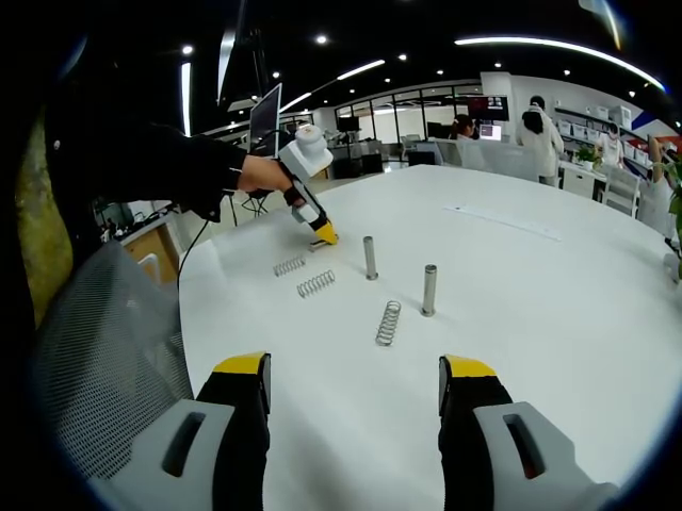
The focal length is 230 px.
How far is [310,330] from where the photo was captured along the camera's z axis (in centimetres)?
23.4

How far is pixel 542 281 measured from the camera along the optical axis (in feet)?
0.746

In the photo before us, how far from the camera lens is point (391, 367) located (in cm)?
18.1

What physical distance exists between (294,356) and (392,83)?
21.993 feet

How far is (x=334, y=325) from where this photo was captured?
0.238m

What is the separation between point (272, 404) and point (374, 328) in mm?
127

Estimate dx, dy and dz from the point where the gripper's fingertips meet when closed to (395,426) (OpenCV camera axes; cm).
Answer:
(2.9, 6.2, 0.7)

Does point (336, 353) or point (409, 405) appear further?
point (336, 353)

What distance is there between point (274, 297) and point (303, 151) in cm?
21.5

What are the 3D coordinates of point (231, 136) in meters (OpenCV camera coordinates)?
(-3.267, -3.384, 4.882)

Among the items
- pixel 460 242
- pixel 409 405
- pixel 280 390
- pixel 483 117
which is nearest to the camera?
pixel 409 405

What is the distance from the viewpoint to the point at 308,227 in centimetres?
50.1

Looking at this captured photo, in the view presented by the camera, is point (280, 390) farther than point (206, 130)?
No

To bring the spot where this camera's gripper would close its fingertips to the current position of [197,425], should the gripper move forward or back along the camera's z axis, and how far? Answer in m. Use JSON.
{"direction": "back", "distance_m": 0.079}

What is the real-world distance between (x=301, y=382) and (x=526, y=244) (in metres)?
0.406

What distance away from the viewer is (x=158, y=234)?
1486 mm

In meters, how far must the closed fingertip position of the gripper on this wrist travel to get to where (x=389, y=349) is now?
0.083

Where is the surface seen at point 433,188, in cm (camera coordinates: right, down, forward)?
(25.9, -22.5, 65.5)

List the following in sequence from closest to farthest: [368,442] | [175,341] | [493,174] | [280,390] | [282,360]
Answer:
[368,442] < [280,390] < [282,360] < [175,341] < [493,174]

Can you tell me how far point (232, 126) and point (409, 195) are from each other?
6366 millimetres

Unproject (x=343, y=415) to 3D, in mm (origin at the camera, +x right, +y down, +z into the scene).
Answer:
(-6, 122, 147)

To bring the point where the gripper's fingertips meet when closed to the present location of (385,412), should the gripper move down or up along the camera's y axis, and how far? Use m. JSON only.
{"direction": "down", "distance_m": 0.056}

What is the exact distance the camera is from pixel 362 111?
534.6 cm

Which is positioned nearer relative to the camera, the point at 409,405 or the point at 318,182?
the point at 409,405

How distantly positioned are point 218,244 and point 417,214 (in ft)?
1.623

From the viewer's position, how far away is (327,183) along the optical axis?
14.823 feet

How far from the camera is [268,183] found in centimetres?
30.2
